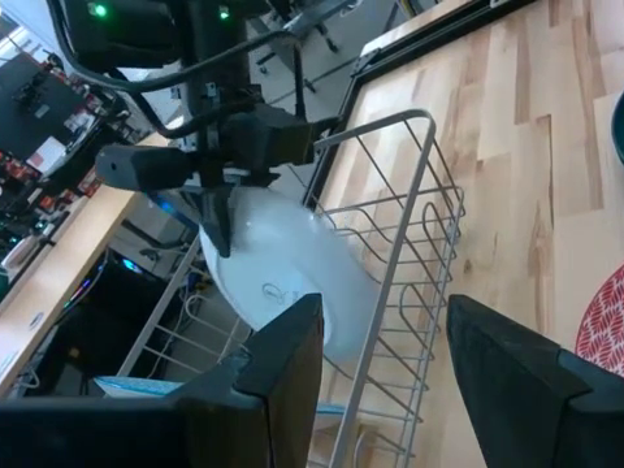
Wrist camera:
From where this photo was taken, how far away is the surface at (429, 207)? 51.0cm.
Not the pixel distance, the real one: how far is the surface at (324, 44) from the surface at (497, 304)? 387.9cm.
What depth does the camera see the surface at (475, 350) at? 8.4cm.
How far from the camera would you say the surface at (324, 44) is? 382.1cm.
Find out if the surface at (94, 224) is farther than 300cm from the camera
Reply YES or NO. NO.
